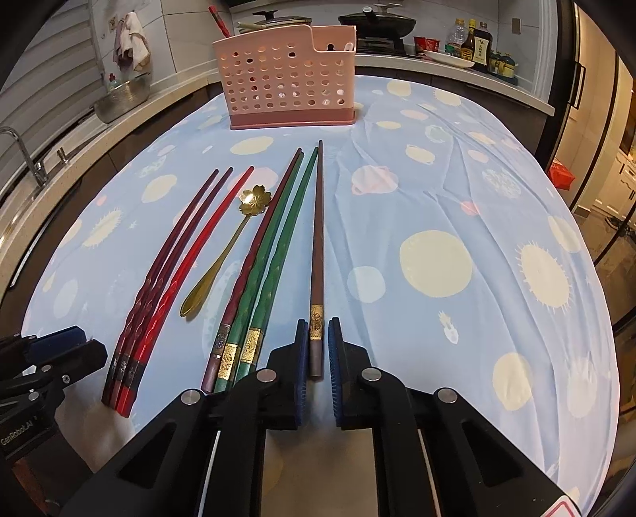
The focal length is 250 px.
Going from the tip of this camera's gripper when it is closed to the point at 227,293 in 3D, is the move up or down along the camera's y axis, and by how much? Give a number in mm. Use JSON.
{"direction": "up", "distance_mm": 20}

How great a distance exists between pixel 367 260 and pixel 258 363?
0.288 feet

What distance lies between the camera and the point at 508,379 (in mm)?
97

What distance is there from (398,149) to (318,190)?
11.8cm

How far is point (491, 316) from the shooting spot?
0.121 meters

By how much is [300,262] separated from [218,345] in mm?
70

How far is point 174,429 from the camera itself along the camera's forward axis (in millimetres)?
52

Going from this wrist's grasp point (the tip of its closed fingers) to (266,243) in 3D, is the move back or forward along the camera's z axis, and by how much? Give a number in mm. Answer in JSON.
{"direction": "forward", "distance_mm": 34}

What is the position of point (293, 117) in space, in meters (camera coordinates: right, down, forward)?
(-0.035, -0.200, 0.286)

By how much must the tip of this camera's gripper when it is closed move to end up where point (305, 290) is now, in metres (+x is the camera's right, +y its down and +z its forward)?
(-0.009, -0.023, 0.012)

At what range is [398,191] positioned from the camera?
192 millimetres

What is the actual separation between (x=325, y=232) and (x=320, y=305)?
56mm

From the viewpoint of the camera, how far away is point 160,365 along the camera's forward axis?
0.115 m

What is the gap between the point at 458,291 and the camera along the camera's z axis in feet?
0.438

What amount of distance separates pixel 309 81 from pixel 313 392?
32.2cm

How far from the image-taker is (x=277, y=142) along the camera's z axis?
26.0cm

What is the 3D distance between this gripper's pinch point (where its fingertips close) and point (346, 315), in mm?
17

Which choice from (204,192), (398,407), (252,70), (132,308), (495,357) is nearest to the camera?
(398,407)

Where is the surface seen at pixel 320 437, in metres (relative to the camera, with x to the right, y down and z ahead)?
(0.000, 0.077, 0.093)

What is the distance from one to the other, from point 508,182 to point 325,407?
0.926 ft

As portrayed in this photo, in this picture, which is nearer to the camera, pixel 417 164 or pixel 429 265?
pixel 429 265

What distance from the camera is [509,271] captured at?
13.8 cm

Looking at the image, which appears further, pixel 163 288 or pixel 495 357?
pixel 163 288

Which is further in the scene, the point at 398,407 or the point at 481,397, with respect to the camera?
the point at 481,397

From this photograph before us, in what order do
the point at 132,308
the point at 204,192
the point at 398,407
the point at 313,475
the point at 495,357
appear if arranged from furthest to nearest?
1. the point at 204,192
2. the point at 132,308
3. the point at 495,357
4. the point at 313,475
5. the point at 398,407

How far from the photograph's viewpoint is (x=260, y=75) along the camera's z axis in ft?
0.778

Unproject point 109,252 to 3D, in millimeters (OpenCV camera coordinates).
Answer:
(-204, -14, 175)
